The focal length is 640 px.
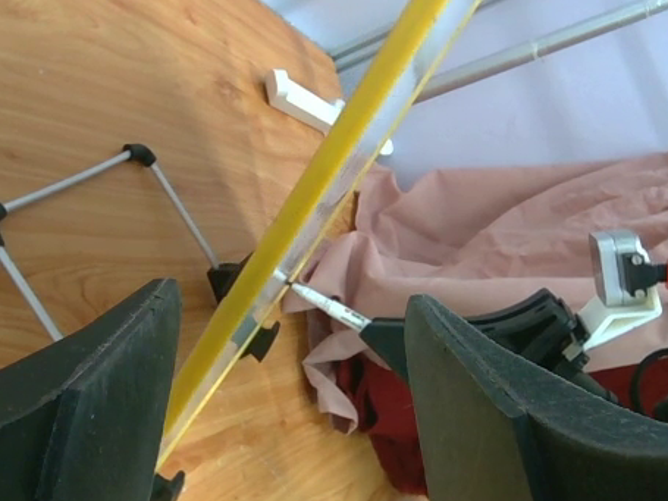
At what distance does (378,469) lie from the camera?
0.62 m

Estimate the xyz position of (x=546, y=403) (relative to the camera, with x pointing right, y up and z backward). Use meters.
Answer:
(0.027, -0.020, -0.085)

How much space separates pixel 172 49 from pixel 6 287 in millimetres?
276

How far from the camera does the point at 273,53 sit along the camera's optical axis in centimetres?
70.3

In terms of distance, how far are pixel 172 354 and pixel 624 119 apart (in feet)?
2.72

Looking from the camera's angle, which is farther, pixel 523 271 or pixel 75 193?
pixel 523 271

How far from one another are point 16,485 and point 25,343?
9.90 inches

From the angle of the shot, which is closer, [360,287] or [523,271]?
[360,287]

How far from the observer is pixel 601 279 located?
15.04 inches

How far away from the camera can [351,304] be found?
555 millimetres

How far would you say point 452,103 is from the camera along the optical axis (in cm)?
91.8

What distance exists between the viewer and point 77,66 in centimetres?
37.8

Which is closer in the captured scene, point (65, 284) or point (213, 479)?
point (65, 284)

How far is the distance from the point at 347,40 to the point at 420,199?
27.2 cm

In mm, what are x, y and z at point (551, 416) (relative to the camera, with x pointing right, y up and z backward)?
(26, -20, -79)

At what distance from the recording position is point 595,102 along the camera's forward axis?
33.41 inches

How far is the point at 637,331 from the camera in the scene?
487 mm
